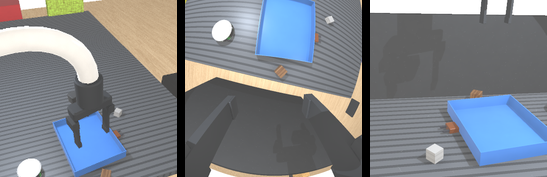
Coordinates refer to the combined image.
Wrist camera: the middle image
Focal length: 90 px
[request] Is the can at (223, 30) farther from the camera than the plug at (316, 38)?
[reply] No
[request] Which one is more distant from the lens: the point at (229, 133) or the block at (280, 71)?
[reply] The point at (229, 133)
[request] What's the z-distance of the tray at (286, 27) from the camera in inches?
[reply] 11.3 inches
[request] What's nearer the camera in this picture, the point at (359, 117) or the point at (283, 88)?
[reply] The point at (283, 88)
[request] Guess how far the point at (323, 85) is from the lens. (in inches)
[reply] 15.0 inches
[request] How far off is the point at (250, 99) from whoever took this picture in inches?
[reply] 29.5 inches
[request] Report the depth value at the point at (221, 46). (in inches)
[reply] 11.4 inches
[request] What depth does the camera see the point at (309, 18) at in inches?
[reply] 10.9 inches
